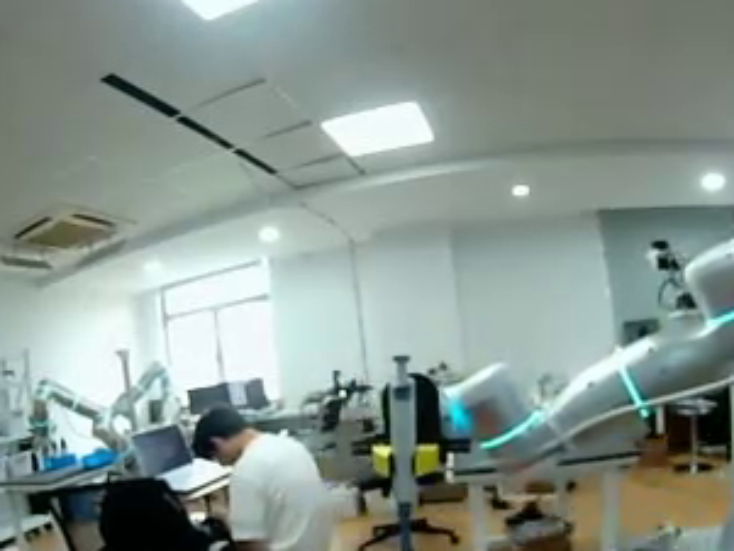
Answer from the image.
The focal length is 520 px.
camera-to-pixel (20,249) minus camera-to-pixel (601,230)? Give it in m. -1.2m
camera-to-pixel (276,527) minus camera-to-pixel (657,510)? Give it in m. -1.1m
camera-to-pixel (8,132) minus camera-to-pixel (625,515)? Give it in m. -0.6m
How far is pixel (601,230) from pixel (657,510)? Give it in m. 3.1m
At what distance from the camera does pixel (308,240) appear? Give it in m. 5.3m
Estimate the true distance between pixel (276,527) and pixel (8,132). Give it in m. 2.4m
